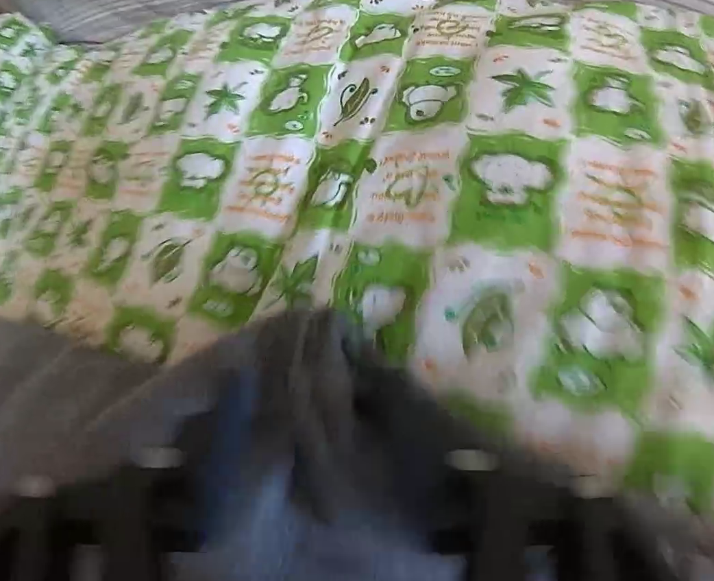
**Question:** How far from the camera would you say the surface at (460,117) is? In cm, please. Just the number.
**Answer:** 15.5

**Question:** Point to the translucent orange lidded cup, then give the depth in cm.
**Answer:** Not in frame.

**Question:** At which pixel can you see the green-and-white checked quilt, and how far away, in cm?
**Answer:** (488,174), 14.2 centimeters

